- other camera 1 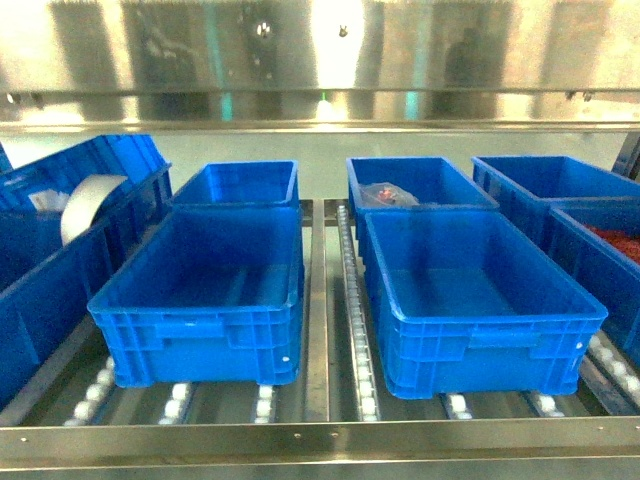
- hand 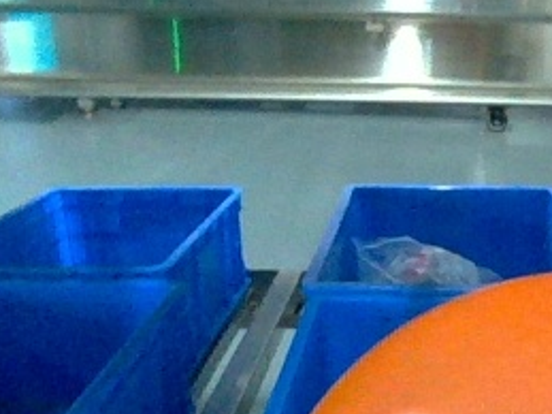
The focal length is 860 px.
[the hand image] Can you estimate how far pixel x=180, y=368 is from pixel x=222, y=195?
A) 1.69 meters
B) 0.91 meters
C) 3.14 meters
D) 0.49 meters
D) 0.49 meters
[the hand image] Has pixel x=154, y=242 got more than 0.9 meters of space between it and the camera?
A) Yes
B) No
A) Yes
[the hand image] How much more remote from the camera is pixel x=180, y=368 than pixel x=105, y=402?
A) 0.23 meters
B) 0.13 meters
A) 0.23 meters
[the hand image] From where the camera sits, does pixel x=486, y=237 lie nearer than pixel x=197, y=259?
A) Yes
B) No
B) No
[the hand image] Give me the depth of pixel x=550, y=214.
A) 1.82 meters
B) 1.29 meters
B) 1.29 meters
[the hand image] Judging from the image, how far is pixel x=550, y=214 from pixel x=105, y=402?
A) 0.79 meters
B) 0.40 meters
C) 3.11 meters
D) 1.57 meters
A) 0.79 meters
